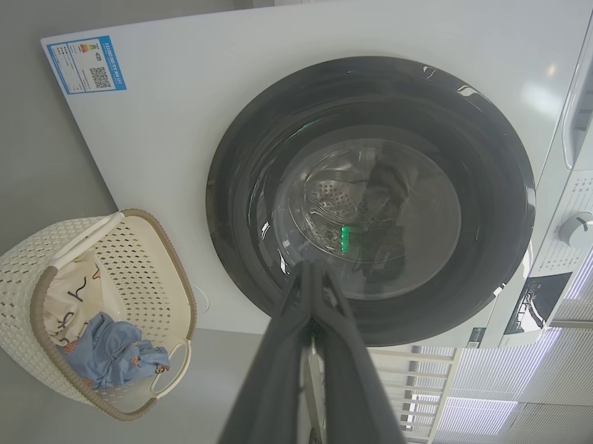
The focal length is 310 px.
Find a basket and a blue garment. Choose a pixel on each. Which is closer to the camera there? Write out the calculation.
Basket: at (146, 288), depth ≈ 53.9 cm
Blue garment: at (105, 352), depth ≈ 43.9 cm
Comparison: 43.9 < 53.9
Closer: blue garment
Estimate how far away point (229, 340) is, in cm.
102.2
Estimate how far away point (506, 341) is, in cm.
58.1
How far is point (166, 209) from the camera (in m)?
0.502
